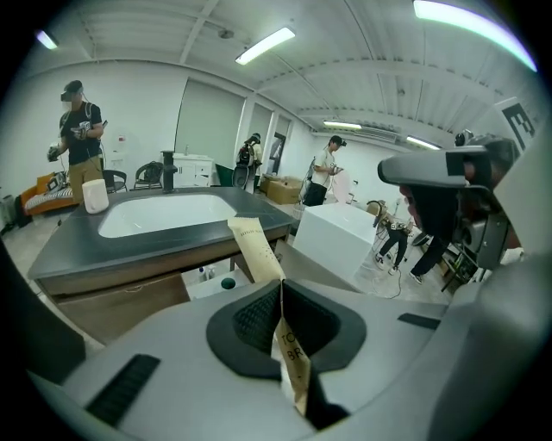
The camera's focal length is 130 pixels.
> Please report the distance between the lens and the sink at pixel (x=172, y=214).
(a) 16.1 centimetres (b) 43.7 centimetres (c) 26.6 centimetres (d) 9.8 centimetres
b
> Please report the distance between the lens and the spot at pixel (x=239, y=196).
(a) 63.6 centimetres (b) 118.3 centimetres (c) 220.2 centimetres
a
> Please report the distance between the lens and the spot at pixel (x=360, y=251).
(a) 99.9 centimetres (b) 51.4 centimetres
a
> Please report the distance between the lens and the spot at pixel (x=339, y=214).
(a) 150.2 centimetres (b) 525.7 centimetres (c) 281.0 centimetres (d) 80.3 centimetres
a
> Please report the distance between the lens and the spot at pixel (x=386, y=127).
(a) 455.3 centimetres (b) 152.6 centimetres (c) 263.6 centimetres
c
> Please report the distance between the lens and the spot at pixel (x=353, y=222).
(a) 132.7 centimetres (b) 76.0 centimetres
a
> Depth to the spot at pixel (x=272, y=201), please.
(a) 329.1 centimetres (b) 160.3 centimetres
a
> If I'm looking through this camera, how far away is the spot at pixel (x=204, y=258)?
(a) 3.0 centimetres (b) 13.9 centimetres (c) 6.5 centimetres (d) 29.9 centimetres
d
